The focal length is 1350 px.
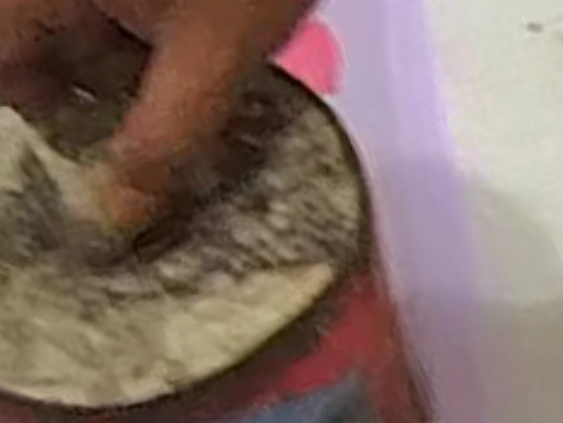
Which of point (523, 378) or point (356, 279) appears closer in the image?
point (356, 279)

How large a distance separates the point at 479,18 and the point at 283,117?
0.30 meters

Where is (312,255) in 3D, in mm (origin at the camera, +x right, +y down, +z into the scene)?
(9, 12, 387)

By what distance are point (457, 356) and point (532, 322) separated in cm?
3.7

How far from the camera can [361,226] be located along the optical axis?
39.5 cm

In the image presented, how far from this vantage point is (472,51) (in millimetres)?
676

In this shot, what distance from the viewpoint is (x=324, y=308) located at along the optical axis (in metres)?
0.39

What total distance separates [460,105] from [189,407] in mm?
314

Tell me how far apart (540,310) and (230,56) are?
23.2cm

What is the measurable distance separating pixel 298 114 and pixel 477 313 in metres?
0.16

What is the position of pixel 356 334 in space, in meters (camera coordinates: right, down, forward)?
(0.022, 0.037, 0.398)

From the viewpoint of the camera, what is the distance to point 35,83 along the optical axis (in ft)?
1.29

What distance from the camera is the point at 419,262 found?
1.870ft

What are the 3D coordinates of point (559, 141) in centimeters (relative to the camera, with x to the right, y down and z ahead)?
(13.0, -3.3, 62.4)

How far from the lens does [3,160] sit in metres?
0.44

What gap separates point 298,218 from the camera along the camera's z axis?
1.304ft

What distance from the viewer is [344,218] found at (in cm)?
39.6

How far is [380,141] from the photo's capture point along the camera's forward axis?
0.62 meters

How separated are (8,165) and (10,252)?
1.49 inches
